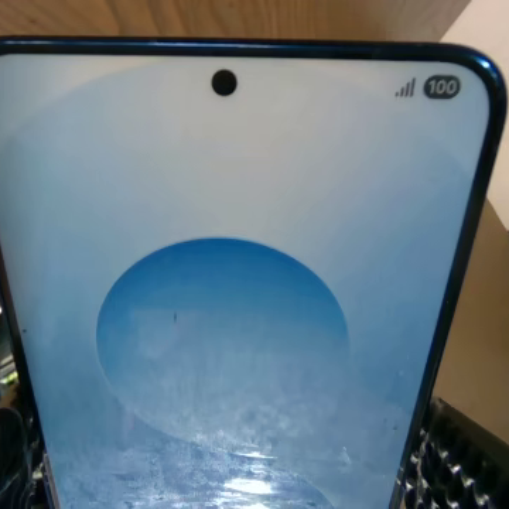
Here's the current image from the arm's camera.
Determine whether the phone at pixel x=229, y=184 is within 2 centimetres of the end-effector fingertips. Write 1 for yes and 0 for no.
0
